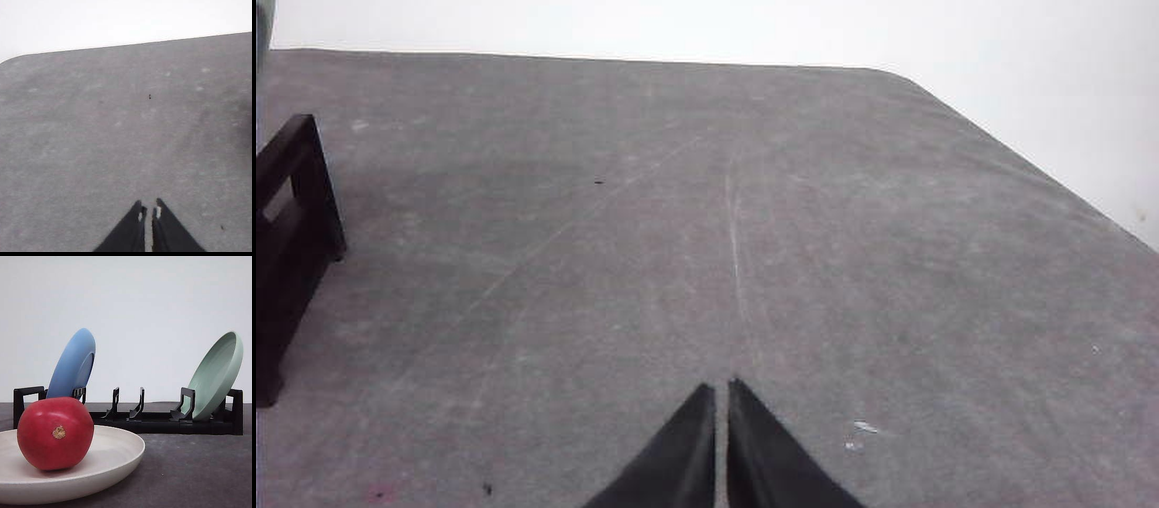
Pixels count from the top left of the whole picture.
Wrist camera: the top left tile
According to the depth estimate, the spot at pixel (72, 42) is 72 centimetres from the camera.
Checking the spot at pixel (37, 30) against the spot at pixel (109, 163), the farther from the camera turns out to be the spot at pixel (37, 30).
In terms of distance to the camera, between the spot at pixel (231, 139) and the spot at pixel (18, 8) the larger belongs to the spot at pixel (18, 8).
